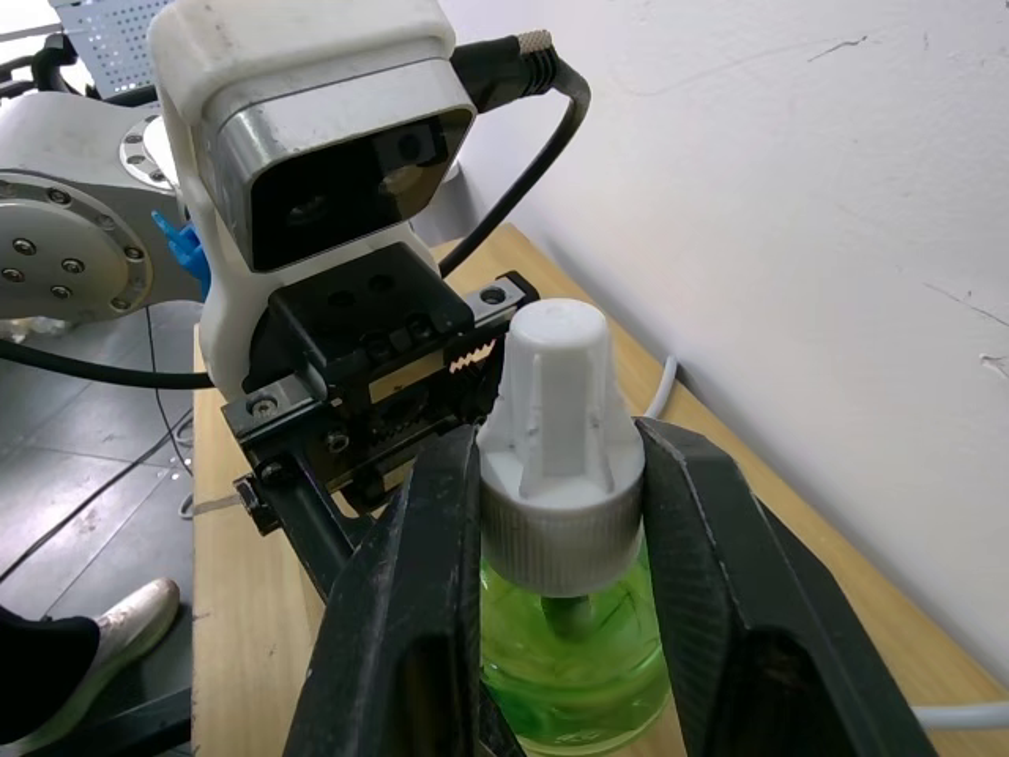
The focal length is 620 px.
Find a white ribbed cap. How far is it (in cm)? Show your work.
Position in the image: (562, 450)
Endpoints: (555, 300), (566, 594)
Apparent size = √((566 - 555)² + (594 - 300)²) = 294 px
Actual size ≈ 4.3 cm
Distance from the camera = focal length · actual size / apparent size = 620 · 4.3 / 294 = 9.1 cm
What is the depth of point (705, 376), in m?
0.387
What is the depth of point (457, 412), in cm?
15.8
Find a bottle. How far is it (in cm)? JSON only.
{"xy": [573, 666], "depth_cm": 10.6}
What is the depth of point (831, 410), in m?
0.287
